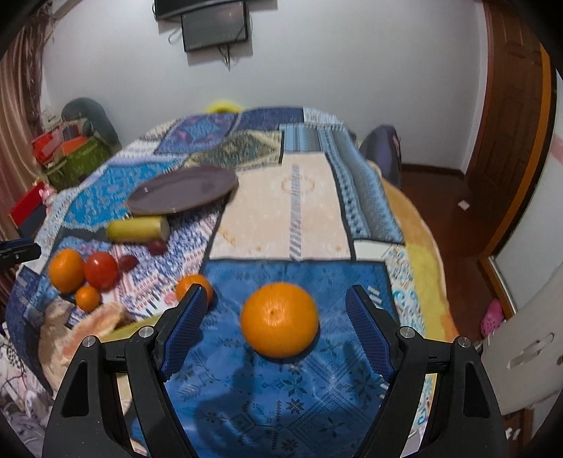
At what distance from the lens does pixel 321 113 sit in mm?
558

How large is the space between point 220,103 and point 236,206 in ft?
4.049

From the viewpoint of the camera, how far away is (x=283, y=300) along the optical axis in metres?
0.160

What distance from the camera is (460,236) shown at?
102.2 cm

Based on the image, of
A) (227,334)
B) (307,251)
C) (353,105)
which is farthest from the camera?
(353,105)

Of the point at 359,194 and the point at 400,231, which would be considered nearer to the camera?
the point at 400,231

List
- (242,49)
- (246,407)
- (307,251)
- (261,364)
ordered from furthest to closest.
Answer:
(242,49)
(307,251)
(261,364)
(246,407)

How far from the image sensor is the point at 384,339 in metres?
0.066

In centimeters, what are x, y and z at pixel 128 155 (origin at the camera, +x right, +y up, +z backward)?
(-43.3, 23.1, -50.5)

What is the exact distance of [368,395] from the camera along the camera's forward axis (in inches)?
5.00

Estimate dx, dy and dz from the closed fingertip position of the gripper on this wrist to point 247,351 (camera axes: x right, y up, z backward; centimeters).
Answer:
(-2.5, -6.6, -4.0)

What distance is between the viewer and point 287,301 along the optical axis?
16.0 centimetres

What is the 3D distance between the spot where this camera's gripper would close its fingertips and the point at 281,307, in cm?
3.3

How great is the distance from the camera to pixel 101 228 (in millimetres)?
293

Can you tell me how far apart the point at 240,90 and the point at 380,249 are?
134.1 centimetres

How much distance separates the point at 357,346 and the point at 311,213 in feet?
0.586

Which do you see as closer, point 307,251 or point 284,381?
point 284,381

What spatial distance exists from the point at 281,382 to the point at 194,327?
105 millimetres

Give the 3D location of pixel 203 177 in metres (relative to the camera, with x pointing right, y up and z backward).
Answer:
(-0.132, 0.103, -0.378)

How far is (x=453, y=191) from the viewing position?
135.3cm

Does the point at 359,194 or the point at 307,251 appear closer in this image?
the point at 307,251

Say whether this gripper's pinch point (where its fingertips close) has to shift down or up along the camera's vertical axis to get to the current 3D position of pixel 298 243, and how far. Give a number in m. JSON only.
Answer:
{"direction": "up", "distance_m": 0.024}

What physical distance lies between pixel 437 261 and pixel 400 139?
1.486m

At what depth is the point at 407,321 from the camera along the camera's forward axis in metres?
0.179

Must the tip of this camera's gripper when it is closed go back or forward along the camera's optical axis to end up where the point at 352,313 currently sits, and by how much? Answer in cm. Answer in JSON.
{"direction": "back", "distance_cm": 3.2}

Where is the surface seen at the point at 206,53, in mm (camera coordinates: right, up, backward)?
(-428, 1115, -949)

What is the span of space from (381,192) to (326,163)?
0.121 metres
